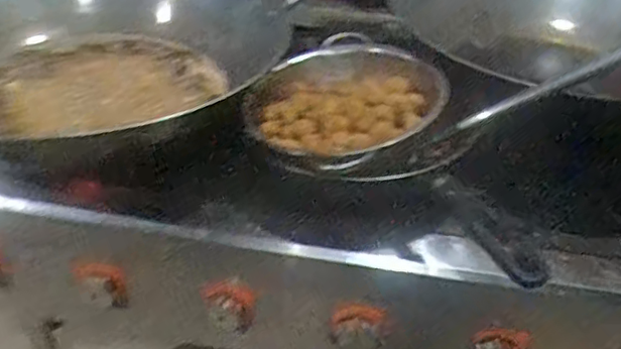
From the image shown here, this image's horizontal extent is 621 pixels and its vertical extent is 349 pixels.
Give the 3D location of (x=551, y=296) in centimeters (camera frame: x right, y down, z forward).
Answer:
(28.9, 14.5, 73.7)

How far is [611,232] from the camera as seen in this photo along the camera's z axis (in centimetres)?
79.9

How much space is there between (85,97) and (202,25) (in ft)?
0.759

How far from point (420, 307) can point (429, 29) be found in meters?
0.667

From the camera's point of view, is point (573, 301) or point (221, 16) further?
point (221, 16)

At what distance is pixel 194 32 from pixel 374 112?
1.225ft

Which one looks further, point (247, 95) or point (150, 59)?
point (150, 59)

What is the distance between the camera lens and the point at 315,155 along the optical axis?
2.413ft

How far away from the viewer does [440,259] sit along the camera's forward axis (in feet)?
2.418

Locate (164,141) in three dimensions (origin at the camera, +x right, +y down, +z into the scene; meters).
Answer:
(-0.186, -0.042, 0.787)

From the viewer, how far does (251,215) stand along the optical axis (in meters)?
0.769

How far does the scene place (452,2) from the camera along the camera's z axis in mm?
1224

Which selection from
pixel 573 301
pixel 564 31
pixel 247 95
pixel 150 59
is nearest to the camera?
pixel 573 301

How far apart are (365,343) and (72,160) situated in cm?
45.3

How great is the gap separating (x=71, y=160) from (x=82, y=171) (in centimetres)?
2.0

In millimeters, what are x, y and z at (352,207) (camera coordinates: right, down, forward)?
(51, 40, 759)

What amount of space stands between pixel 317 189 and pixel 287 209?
45mm

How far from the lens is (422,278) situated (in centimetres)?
74.0

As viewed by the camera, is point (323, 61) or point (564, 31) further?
point (564, 31)

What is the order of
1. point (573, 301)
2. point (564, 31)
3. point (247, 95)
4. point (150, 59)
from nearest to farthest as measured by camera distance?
point (573, 301) < point (247, 95) < point (150, 59) < point (564, 31)

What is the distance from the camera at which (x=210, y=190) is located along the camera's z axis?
0.779 metres

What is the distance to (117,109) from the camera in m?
0.841

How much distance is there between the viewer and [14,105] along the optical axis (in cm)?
85.7
